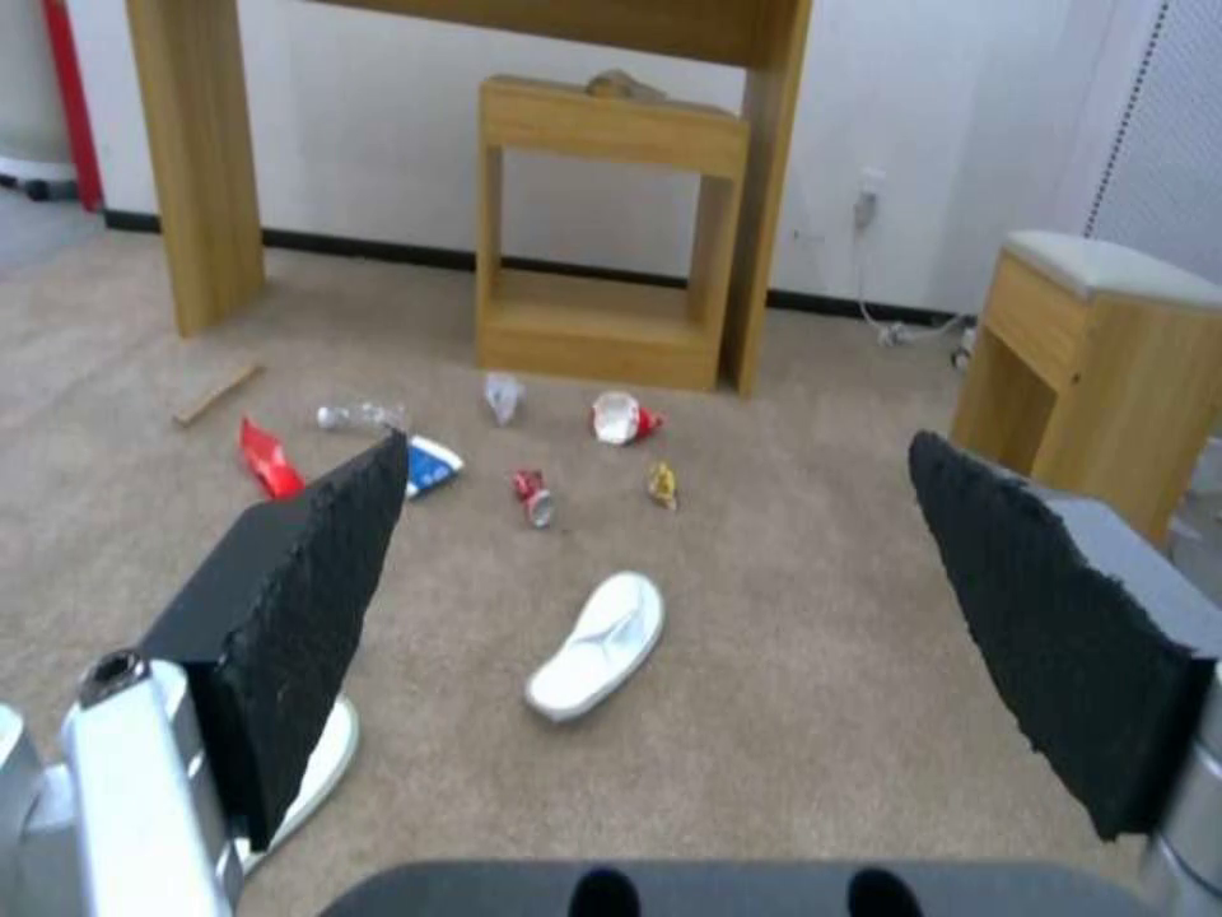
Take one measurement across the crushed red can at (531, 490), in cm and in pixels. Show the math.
Real size ≈ 9.9 cm
Edge pixels: (523, 470), (546, 525)
Apparent size = √((546 - 523)² + (525 - 470)²) = 60 px
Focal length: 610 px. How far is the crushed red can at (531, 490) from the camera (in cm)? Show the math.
Depth = focal length × real size / apparent size = 610 × 9.9 / 60 = 100.7 cm
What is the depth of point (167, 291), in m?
1.593
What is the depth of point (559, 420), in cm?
132.5
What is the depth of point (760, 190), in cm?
139.4
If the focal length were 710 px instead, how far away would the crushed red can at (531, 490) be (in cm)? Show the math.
Depth = focal length × real size / apparent size = 710 × 9.9 / 60 = 117.2 cm
